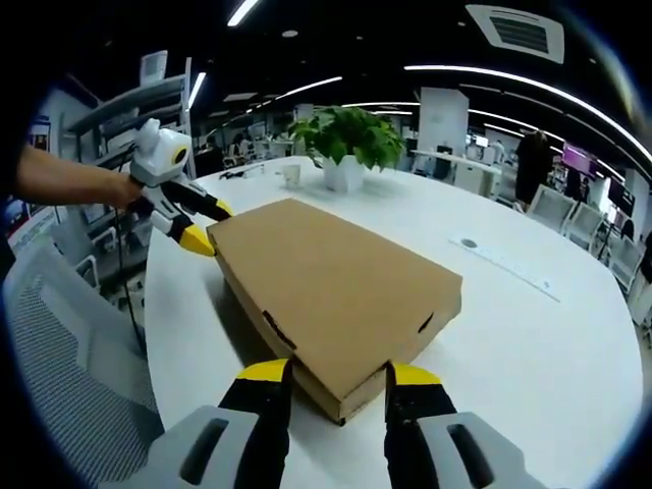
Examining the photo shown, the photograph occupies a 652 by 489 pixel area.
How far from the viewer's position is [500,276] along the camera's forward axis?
1.039 ft

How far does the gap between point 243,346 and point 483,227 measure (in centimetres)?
62.0

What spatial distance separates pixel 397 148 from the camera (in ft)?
1.956

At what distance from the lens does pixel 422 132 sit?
14.994 ft

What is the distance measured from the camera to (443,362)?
0.195 meters

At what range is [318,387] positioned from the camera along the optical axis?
0.101 metres

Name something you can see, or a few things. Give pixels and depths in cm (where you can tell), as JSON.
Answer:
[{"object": "box", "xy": [336, 285], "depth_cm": 15.6}, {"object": "grey mesh chair", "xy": [61, 387]}, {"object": "white strip", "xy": [509, 270], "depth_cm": 33.1}, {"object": "table", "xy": [540, 346]}, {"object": "plant", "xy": [346, 138], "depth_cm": 55.6}]

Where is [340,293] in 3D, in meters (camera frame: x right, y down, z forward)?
(0.004, 0.023, 0.149)

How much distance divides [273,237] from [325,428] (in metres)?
0.194

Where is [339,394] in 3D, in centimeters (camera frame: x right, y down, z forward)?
(0.2, 6.3, 8.8)

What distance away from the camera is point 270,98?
15.529ft

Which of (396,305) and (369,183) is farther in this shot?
(369,183)

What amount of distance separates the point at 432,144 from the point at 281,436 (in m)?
5.962

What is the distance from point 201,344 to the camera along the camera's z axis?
211mm

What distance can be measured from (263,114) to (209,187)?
5961 mm

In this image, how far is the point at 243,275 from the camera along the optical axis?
0.556 ft

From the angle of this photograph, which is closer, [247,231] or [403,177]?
[247,231]

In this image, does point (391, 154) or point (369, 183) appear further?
point (369, 183)
